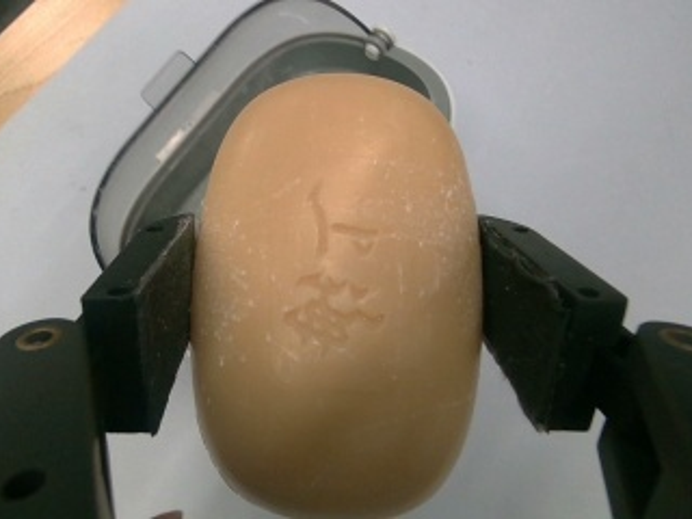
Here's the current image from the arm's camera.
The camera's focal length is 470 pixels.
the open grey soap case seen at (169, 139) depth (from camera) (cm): 16.1
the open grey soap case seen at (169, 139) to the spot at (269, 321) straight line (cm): 11.3
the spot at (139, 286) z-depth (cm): 6.8
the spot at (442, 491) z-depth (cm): 18.0
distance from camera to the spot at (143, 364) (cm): 6.9
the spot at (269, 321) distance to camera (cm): 7.6
